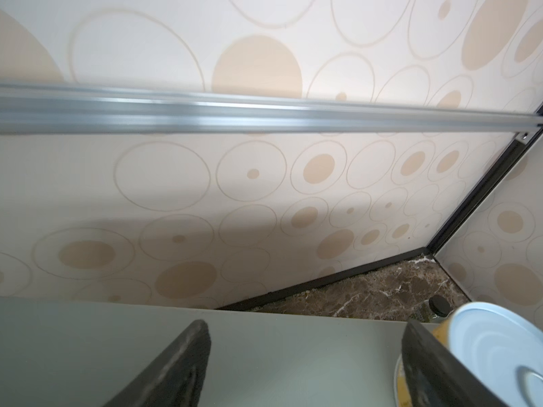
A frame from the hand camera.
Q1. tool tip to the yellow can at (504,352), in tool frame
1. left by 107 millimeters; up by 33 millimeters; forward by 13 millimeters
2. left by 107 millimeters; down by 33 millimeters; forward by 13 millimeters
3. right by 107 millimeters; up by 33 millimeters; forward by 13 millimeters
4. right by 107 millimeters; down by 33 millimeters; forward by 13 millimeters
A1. 4

